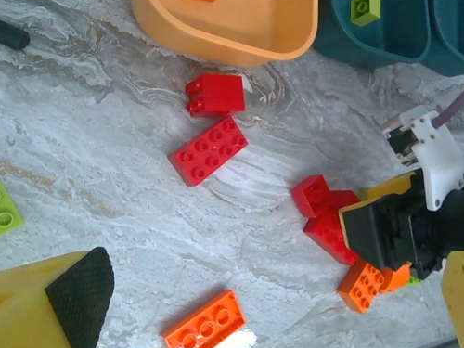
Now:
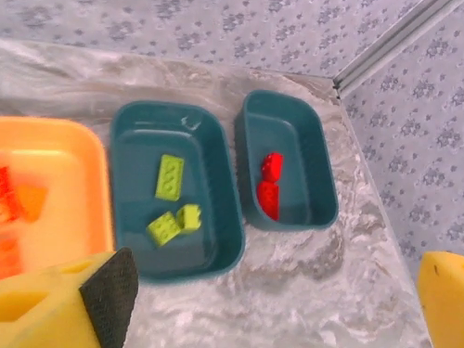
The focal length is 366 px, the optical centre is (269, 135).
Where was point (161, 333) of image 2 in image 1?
[322, 110]
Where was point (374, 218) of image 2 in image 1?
out of view
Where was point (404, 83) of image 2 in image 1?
out of view
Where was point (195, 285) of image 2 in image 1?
[353, 81]
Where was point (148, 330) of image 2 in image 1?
[312, 102]
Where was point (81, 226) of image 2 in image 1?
out of view
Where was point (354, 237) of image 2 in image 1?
out of view
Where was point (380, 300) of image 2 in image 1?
out of view
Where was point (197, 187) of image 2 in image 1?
out of view
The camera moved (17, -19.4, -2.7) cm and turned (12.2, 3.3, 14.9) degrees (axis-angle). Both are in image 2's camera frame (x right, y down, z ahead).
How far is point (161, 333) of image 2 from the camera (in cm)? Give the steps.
Same point in image 1: (322, 110)
Lens distortion: small
Corrected for the turn = (322, 110) rotated by (-12.2, -3.3, -14.9) degrees = (303, 177)
Parallax in y = 177 - 333 = -156 px
Pixels from centre = 177 - 135 = 42 px
Depth = (focal length * move down - pixels from centre * move ahead) / parallax = (366 * (-19.4) - 42 * (-2.7)) / (-156) = (-7100.4 - (-113.4)) / (-156) = -6987 / (-156) = 44.8 cm
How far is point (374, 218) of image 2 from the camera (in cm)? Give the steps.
Same point in image 1: out of view, so can't triangulate
Depth ~ 73.6 cm
